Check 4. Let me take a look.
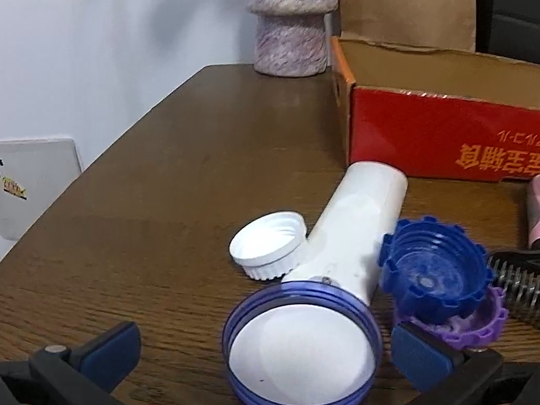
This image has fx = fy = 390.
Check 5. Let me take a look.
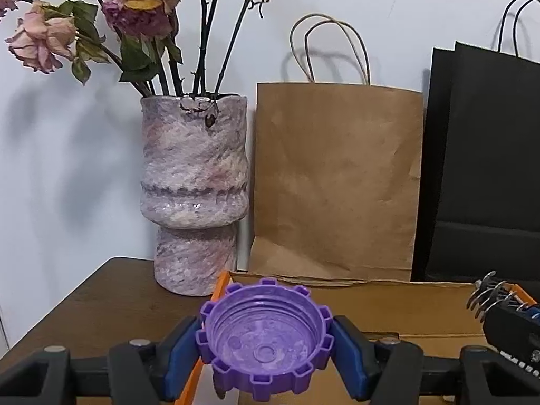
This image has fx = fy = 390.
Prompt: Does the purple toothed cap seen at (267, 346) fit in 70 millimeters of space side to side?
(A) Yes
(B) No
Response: (A)

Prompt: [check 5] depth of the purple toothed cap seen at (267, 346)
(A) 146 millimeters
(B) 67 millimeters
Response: (A)

